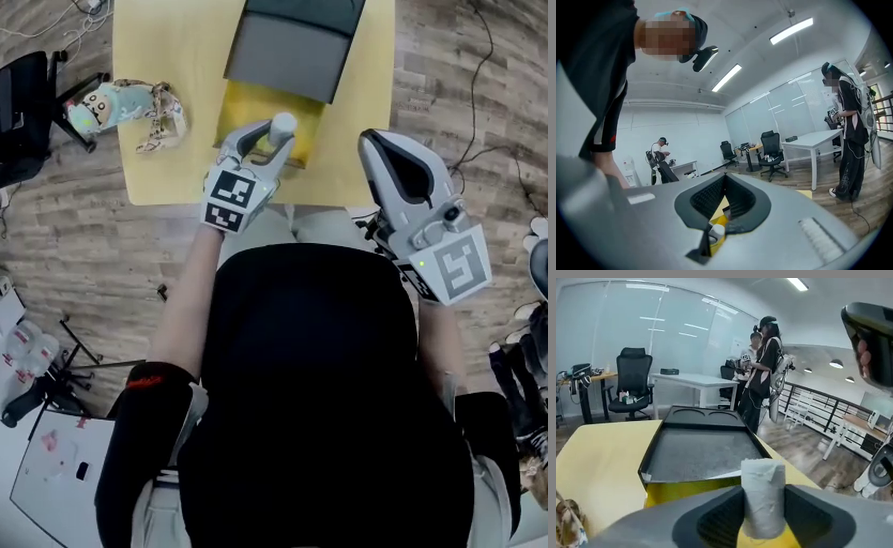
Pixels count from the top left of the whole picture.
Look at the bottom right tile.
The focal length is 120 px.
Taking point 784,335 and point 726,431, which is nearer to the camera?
point 726,431

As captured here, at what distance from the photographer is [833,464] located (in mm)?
1160

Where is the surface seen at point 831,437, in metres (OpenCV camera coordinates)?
(2.231, 0.498, 1.870)

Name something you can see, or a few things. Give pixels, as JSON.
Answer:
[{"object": "white cylinder", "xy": [763, 488]}]

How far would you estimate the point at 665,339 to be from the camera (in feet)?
6.598

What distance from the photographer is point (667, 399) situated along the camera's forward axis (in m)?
2.398

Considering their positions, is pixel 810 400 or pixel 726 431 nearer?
pixel 726 431

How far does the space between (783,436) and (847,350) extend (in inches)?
93.45

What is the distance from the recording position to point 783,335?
2.827 m

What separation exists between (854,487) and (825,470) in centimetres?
42.9

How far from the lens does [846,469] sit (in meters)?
1.031

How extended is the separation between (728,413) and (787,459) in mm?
1330

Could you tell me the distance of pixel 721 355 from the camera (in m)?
2.507

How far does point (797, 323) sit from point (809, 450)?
3343mm

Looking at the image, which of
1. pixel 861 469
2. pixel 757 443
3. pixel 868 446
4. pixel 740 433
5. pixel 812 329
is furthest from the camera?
pixel 812 329

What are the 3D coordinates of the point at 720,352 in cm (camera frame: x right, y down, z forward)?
(-11.7, -126.3, 247.4)

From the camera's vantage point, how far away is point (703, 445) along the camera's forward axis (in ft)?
0.780

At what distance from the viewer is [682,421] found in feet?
0.937
